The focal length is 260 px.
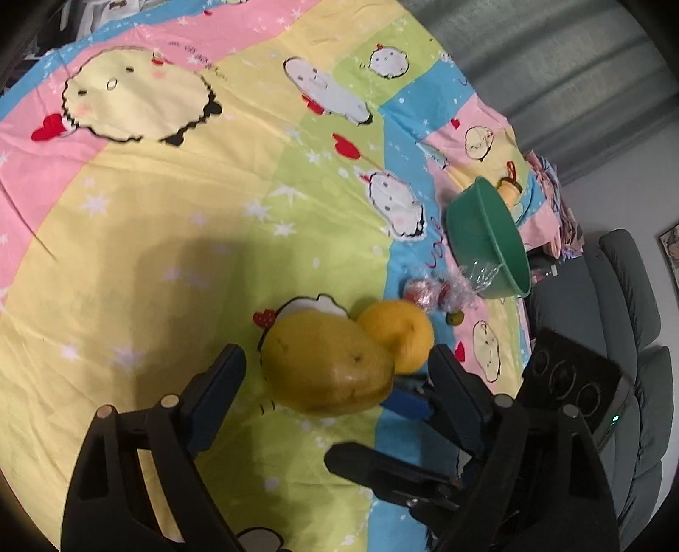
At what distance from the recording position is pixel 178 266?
119mm

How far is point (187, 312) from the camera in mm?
115

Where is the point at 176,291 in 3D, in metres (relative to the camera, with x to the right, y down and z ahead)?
(-0.084, 0.007, 0.114)

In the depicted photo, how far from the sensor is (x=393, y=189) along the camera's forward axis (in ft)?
0.99

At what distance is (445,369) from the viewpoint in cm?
9.2

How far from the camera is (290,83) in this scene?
0.25 m

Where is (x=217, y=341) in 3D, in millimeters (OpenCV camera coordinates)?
(-63, 32, 120)

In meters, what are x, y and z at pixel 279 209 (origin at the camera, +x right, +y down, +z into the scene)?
(-0.043, -0.047, 0.172)

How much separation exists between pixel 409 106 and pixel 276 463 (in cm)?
58.3

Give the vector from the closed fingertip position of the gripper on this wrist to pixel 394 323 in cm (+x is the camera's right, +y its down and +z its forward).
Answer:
(3.3, -0.7, 2.5)

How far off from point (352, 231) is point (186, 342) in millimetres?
153

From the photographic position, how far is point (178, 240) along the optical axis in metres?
0.12

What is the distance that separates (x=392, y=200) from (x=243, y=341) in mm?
232

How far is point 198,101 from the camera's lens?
0.15m

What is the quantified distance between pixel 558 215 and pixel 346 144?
83.6 cm

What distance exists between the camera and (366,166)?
0.924ft

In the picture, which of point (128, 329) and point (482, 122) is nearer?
point (128, 329)

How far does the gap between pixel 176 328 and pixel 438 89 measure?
1.893 feet

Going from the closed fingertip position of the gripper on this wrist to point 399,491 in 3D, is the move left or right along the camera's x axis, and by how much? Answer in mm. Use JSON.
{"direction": "right", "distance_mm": 22}

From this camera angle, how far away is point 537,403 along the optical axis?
4.45 inches

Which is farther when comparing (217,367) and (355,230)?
(355,230)

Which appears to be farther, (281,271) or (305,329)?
(281,271)

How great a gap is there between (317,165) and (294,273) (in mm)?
115

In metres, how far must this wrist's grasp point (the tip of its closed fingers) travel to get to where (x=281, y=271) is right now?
0.06

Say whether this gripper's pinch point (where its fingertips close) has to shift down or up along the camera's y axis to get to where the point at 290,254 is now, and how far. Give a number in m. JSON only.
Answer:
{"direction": "up", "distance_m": 0.050}

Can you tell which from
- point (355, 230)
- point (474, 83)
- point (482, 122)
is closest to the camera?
point (355, 230)

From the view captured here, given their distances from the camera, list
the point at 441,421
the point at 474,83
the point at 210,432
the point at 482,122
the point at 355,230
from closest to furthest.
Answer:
the point at 210,432 < the point at 441,421 < the point at 355,230 < the point at 482,122 < the point at 474,83
